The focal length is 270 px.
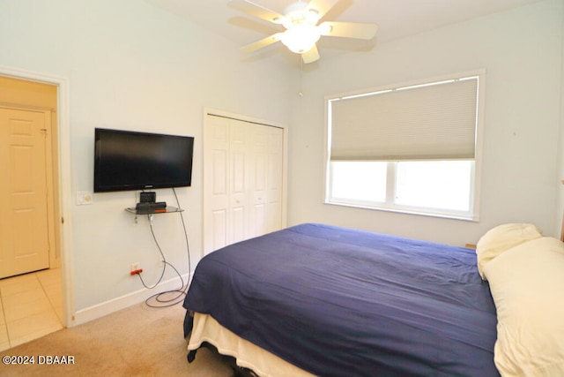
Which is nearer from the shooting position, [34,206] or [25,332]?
[25,332]

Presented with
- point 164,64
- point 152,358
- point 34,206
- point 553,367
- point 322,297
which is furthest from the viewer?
point 34,206

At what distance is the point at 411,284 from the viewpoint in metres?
1.56

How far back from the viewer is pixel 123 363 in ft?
6.28

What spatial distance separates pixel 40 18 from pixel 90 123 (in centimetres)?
80

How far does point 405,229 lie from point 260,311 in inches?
99.5

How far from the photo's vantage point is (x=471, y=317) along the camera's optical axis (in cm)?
121

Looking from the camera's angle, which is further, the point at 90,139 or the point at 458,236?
the point at 458,236

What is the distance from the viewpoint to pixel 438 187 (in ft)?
10.6

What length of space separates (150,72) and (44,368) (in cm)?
256

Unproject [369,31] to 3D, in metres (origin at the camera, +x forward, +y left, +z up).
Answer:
(1.92, -0.62, 1.11)

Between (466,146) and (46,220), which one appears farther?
(46,220)

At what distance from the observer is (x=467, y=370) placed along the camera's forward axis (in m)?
0.97

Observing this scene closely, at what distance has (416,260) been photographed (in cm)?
196

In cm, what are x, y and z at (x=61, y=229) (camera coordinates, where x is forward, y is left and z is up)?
(229, 186, -35)

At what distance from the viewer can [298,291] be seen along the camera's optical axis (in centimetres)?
147

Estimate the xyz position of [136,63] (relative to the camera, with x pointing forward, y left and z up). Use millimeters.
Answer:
(2629, 1409, 1209)

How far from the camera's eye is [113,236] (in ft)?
8.46

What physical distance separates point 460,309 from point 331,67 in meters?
3.48

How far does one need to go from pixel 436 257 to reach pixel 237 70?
10.2 ft

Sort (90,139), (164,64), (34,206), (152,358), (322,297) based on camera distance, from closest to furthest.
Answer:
1. (322,297)
2. (152,358)
3. (90,139)
4. (164,64)
5. (34,206)

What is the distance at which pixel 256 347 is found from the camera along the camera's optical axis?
1554 millimetres

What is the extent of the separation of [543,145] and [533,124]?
22 centimetres
